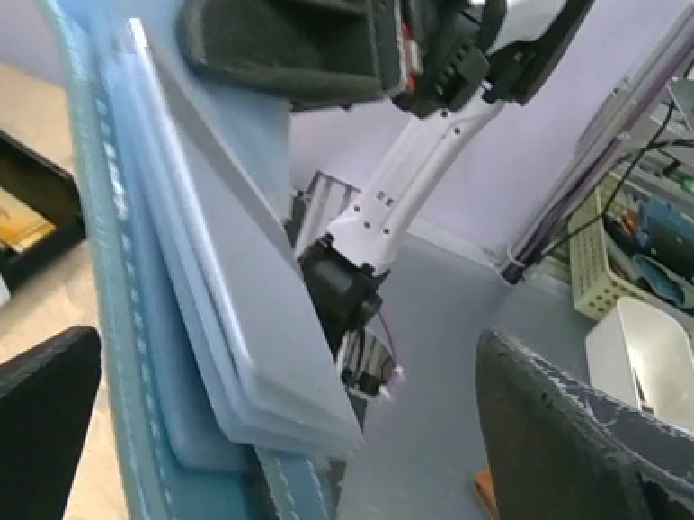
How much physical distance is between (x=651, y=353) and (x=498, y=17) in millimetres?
659

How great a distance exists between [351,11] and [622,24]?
2.281 feet

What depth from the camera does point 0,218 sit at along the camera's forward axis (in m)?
0.70

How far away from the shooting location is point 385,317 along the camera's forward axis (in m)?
0.84

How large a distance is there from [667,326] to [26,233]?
77.7cm

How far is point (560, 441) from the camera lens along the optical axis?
3.94 inches

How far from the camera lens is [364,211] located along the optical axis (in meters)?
0.64

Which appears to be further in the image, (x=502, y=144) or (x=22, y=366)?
(x=502, y=144)

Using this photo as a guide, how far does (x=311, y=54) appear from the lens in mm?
184

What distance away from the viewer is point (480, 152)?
36.08 inches

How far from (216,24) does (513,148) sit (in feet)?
2.65

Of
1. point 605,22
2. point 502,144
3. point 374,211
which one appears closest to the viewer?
point 374,211

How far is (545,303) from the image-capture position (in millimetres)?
984

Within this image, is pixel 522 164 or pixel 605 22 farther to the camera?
pixel 522 164

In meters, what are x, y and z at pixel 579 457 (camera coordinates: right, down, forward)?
(0.030, 0.026, 0.093)

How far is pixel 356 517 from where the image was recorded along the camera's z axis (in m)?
0.64

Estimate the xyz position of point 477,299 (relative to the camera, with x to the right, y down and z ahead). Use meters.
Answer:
(0.171, 0.051, 0.932)

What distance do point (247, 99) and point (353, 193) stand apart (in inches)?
32.94

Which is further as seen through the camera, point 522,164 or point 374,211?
point 522,164

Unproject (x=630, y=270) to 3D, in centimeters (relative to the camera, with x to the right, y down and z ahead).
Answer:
(39.4, 1.4, 98.6)

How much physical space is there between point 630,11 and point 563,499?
0.79 m

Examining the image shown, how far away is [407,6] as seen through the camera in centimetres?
20.7

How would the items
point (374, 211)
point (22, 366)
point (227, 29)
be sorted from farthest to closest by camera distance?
1. point (374, 211)
2. point (227, 29)
3. point (22, 366)
